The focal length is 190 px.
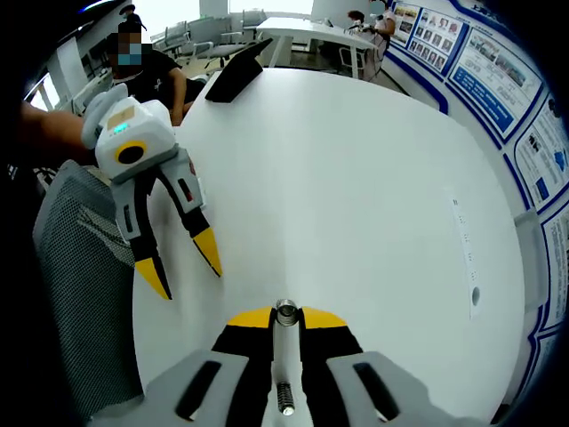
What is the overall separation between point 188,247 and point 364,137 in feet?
1.201

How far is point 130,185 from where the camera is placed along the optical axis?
136 mm

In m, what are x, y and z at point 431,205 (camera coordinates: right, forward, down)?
(0.272, 0.280, -0.026)

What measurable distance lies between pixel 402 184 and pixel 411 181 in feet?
0.096

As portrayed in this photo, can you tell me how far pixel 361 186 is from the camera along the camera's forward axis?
0.278 meters

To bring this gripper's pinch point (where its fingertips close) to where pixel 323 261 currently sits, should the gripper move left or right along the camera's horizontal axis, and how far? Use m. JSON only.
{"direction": "right", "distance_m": 0.039}

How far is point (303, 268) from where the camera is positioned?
0.220m

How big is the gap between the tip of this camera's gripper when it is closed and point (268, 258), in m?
0.101

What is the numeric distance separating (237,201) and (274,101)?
0.262 m

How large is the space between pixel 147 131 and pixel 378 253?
0.289 metres

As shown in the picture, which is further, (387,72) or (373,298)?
(387,72)

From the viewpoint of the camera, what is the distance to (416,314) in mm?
200

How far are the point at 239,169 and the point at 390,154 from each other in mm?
288

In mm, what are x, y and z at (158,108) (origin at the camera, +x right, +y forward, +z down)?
(-109, 110, -93)

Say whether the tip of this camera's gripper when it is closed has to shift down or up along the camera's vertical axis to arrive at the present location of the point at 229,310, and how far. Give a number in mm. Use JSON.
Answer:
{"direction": "down", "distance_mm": 43}

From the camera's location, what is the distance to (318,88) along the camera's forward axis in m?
0.405

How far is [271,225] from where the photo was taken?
0.239 m

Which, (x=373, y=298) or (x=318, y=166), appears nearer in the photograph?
(x=373, y=298)

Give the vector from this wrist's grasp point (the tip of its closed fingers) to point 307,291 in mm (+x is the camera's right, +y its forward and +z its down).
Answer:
(18, 83, 22)

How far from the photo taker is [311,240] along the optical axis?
23.5 cm

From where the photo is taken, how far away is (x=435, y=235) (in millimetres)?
255

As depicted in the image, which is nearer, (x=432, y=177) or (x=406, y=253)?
(x=406, y=253)

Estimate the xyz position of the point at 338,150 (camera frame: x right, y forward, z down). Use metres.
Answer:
(0.088, 0.305, -0.120)

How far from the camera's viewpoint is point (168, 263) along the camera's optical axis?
0.205 metres

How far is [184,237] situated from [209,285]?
0.073 metres

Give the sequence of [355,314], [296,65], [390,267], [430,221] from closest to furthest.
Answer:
[355,314], [390,267], [430,221], [296,65]

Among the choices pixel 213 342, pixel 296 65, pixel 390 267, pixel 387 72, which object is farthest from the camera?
pixel 387 72
